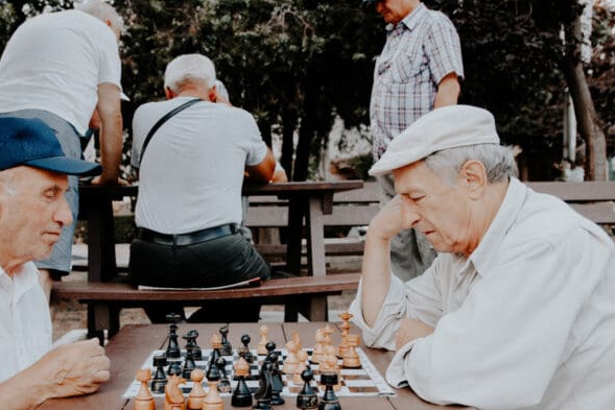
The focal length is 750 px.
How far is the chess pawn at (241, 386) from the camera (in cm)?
185.8
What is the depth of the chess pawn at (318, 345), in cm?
233.8
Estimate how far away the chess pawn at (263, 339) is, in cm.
255.8
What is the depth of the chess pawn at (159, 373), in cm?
203.7
